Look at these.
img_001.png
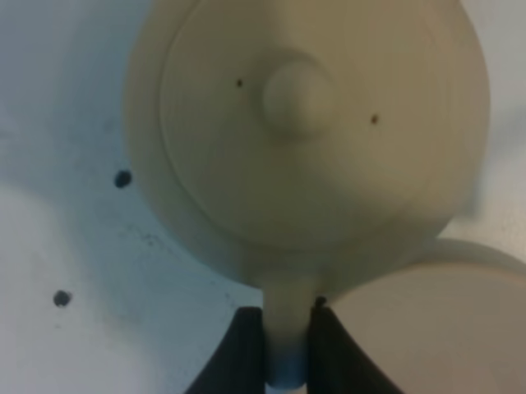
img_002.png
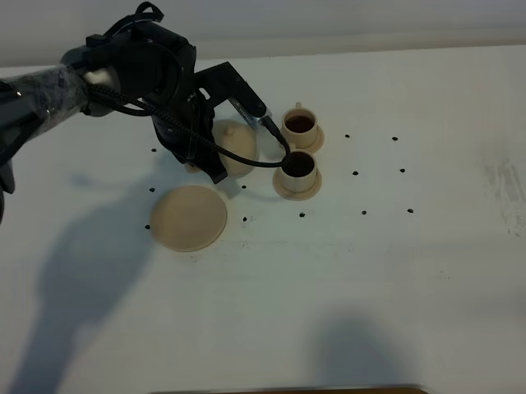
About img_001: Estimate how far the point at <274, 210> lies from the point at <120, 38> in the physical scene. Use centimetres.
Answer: 10.3
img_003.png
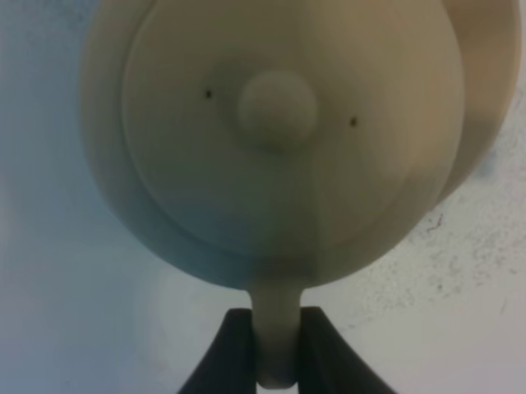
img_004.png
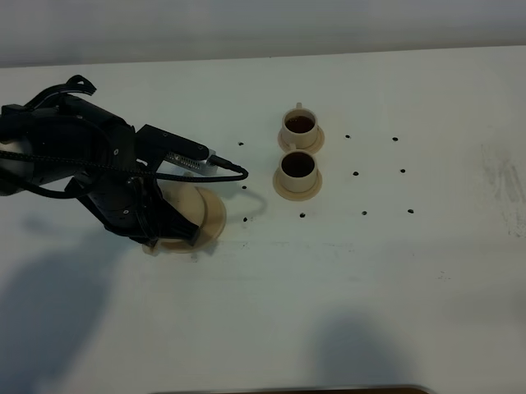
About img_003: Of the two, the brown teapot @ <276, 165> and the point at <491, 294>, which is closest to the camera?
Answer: brown teapot @ <276, 165>
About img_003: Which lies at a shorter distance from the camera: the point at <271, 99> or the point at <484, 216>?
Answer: point at <271, 99>
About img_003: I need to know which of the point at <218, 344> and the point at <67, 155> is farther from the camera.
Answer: point at <67, 155>
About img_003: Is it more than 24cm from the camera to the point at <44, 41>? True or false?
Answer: false
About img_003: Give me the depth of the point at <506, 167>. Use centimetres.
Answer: 15.9
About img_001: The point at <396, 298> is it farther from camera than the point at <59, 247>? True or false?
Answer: false
